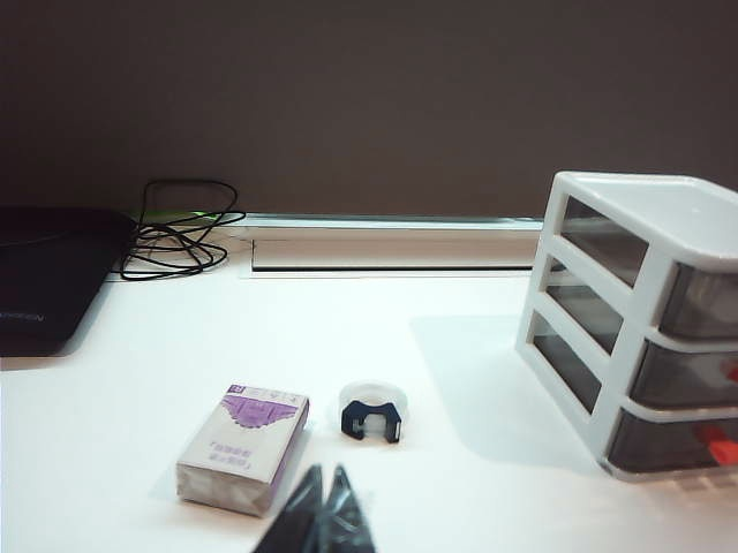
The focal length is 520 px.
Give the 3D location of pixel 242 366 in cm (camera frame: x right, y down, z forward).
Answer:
(-10.5, 6.9, 40.5)

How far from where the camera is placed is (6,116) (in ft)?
1.803

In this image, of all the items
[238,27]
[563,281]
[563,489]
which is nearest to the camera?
[563,489]

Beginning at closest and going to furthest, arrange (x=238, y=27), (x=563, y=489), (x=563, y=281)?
(x=563, y=489)
(x=563, y=281)
(x=238, y=27)

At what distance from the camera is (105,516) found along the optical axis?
0.911 ft

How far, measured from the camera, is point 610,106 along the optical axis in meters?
0.674

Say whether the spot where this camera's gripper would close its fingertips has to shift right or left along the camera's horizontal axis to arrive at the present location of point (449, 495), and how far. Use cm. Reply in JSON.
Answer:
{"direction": "right", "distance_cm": 5.1}

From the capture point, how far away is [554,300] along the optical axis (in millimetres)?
418

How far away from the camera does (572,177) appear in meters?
0.398

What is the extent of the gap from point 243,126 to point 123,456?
0.402 m

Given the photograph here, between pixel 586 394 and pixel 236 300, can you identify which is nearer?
pixel 586 394

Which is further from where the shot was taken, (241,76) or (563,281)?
(241,76)

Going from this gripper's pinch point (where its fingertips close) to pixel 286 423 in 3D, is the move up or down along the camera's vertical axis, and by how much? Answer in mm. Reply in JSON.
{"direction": "down", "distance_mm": 49}

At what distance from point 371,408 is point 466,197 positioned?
420mm

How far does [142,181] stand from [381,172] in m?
0.282

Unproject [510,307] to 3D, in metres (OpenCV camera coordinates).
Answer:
(0.135, 0.030, 0.538)

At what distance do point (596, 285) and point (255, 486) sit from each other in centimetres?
25.1

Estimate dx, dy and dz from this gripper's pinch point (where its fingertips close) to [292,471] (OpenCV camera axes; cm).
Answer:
(-4.3, 7.9, 22.2)

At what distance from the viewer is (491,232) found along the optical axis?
2.430ft

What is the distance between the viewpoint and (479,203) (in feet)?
2.323

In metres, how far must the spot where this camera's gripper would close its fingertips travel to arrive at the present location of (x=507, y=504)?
0.250

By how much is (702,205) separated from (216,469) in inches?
13.90

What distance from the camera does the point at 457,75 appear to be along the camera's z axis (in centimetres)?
61.9

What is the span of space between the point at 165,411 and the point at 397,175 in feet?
1.371

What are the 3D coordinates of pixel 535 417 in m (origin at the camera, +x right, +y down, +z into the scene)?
(0.115, 0.102, 0.384)

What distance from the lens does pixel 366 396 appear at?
14.63 inches

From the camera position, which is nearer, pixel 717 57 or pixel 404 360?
pixel 404 360
